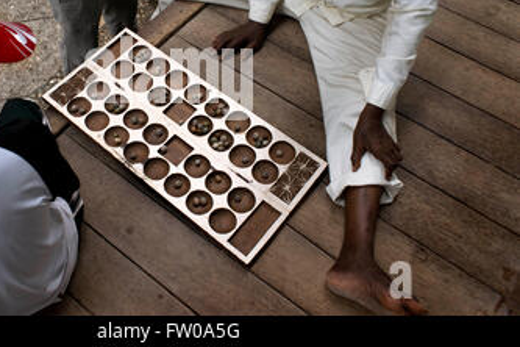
Operator: Quick check: the wooden game board wider than 0.1 meters?
1) Yes 2) No
Robot: 1
Operator: Measure the straight-line distance from the wooden game board at (188, 143) to the white trousers at (327, 60).
1) 0.93 meters 2) 0.45 meters
Robot: 2
Operator: How far away from the viewer does the white trousers sit?
1) 1.87 meters 2) 0.19 meters 3) 0.41 meters 4) 0.87 meters
Robot: 1
